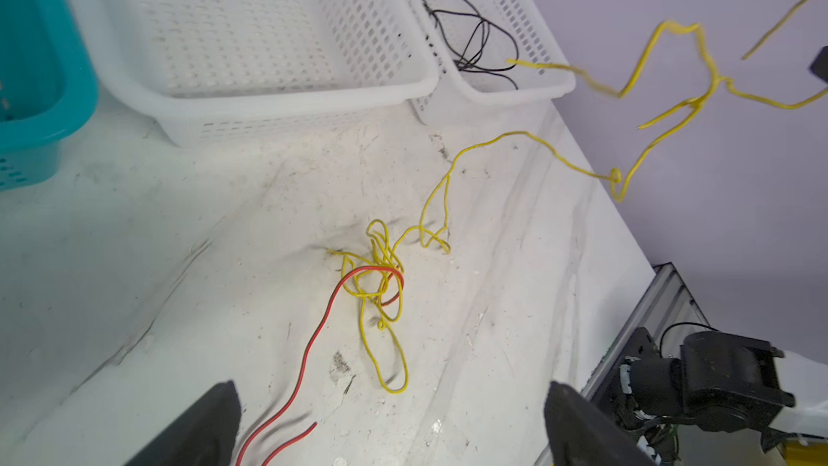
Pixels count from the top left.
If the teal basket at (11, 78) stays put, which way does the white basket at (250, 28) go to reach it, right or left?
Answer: left
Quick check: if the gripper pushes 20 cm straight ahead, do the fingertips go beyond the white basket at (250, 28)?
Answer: no
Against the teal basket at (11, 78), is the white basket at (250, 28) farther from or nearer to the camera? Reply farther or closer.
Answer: farther
